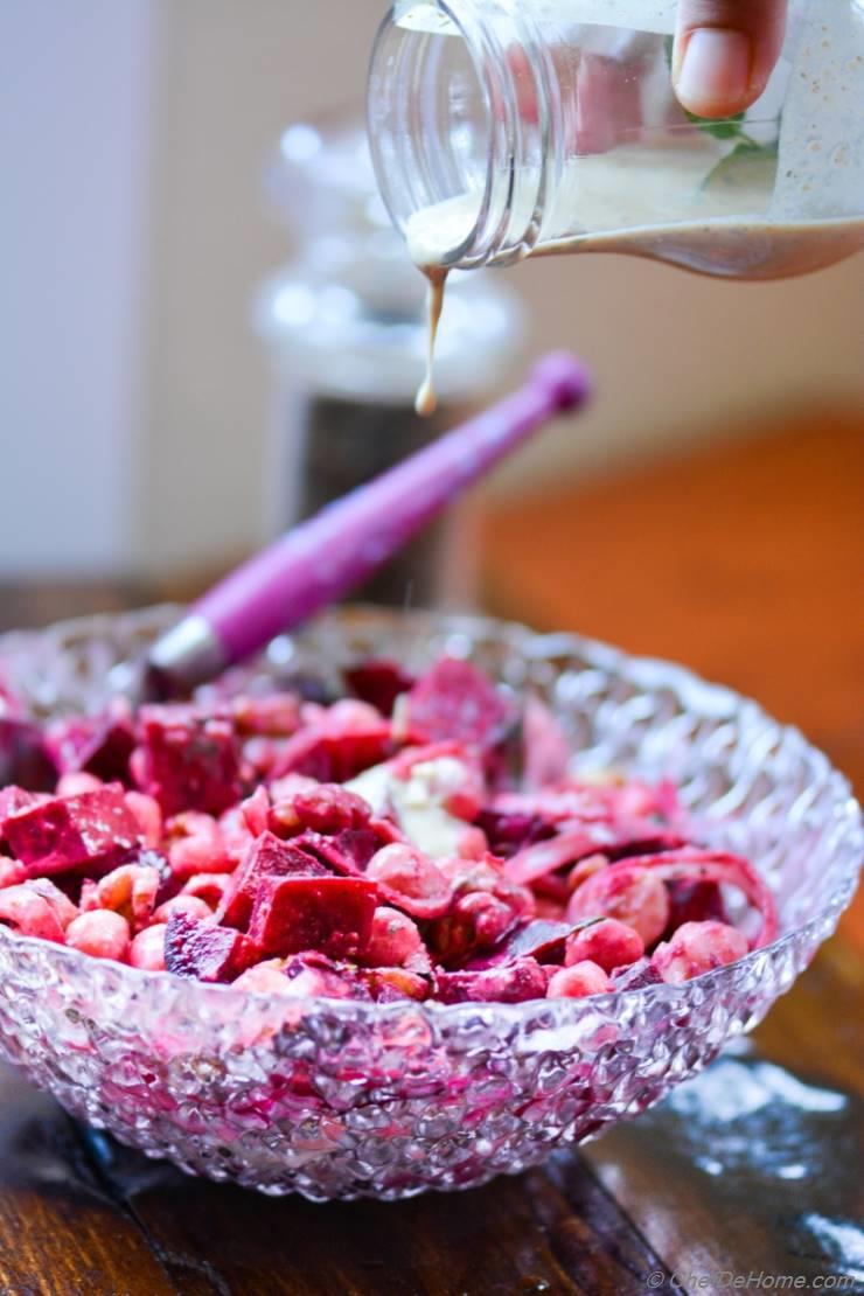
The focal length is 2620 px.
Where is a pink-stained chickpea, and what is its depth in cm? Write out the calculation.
Pixel: (627, 904)
Edge pixels: (570, 899), (669, 906)
Size in pixels = sqrt((669 - 570)^2 + (906 - 899)^2) = 99 px
True size ≈ 1.5 cm
Distance = focal length * true size / size in pixels = 2620 * 1.5 / 99 = 39.7 cm
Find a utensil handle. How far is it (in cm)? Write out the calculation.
Pixel: (360, 531)
Edge pixels: (162, 668), (582, 368)
Size in pixels = sqrt((582 - 162)^2 + (668 - 368)^2) = 516 px
True size ≈ 9.5 cm
Distance = focal length * true size / size in pixels = 2620 * 9.5 / 516 = 48.2 cm
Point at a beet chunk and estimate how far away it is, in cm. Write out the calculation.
Pixel: (314, 915)
Edge pixels: (251, 919), (374, 912)
Size in pixels = sqrt((374 - 251)^2 + (919 - 912)^2) = 123 px
True size ≈ 1.6 cm
Distance = focal length * true size / size in pixels = 2620 * 1.6 / 123 = 34.1 cm
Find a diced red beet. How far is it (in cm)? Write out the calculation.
Pixel: (531, 942)
Edge pixels: (468, 964), (596, 920)
Size in pixels = sqrt((596 - 468)^2 + (964 - 920)^2) = 135 px
True size ≈ 1.9 cm
Distance = focal length * true size / size in pixels = 2620 * 1.9 / 135 = 36.9 cm
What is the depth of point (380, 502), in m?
0.486
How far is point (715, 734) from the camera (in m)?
0.466
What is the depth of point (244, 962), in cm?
35.4
